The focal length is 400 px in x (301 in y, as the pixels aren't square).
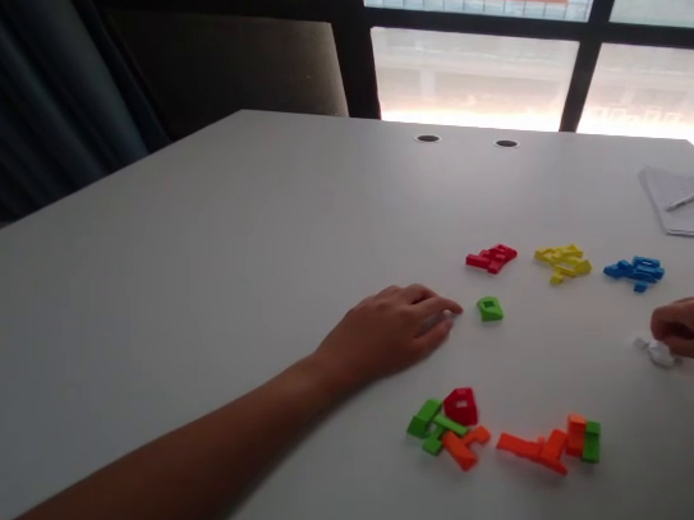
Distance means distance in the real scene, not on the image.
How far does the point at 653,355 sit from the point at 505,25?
4.893 feet

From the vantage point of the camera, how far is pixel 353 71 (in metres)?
1.475

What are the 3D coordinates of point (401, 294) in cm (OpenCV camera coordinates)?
(5.9, 4.8, 43.8)

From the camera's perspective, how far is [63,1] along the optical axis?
1.434 meters

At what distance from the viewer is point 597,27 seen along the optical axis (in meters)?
1.064

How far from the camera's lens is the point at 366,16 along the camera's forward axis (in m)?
1.309

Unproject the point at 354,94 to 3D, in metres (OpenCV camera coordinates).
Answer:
(0.033, -0.843, 1.575)

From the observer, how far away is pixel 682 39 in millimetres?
1045

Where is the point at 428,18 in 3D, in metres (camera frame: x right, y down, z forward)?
(0.255, -1.065, 1.268)

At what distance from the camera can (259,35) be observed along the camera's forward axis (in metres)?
1.441

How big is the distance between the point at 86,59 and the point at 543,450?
1905mm

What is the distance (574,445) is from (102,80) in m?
1.918

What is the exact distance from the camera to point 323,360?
39.5 cm

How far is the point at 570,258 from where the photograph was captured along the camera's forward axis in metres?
0.497

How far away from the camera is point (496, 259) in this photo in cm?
51.3
